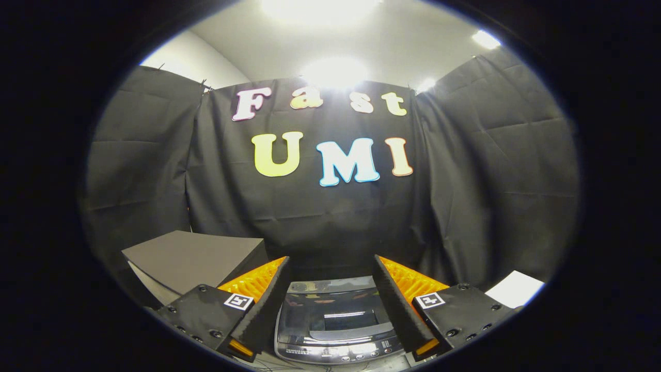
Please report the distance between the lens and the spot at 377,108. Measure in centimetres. ~111.1 centimetres
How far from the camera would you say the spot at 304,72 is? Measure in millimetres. ~1987 millimetres
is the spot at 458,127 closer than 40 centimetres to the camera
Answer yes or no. no
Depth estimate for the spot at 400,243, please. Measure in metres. ~1.058 metres
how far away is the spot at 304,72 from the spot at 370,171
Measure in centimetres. ~237.5 centimetres
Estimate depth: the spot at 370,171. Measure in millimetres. ~1031 millimetres
